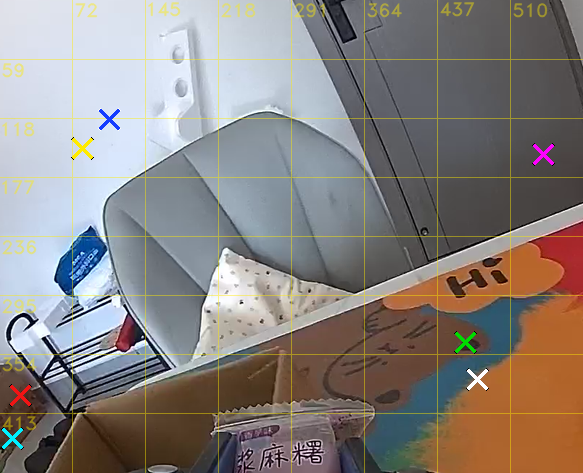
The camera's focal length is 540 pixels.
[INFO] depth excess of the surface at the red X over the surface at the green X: 6.2 ft
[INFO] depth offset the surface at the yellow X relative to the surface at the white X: 5.3 ft
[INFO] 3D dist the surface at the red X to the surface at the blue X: 4.6 ft
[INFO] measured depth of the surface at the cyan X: 7.2 ft
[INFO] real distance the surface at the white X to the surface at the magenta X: 5.8 ft
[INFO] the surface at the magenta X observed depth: 6.1 ft
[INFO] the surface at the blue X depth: 6.3 ft
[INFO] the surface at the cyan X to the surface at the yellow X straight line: 4.6 ft
